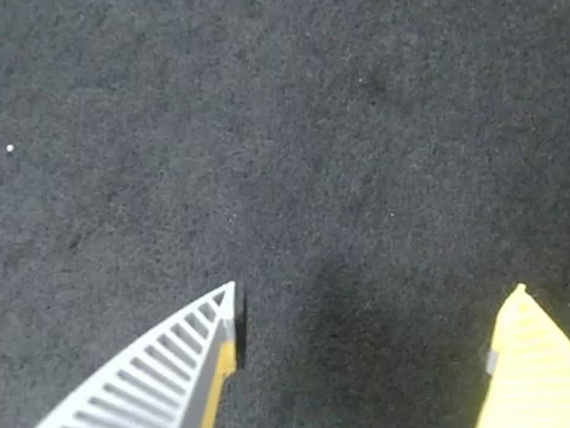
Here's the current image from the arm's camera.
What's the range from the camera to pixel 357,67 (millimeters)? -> About 166 millimeters
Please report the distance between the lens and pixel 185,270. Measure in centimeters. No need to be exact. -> About 16 centimeters
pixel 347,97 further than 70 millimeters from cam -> Yes
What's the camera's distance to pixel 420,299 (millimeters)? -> About 159 millimeters
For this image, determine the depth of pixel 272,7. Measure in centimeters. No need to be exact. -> About 17 centimeters
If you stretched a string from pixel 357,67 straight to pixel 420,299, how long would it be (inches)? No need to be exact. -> About 3 inches
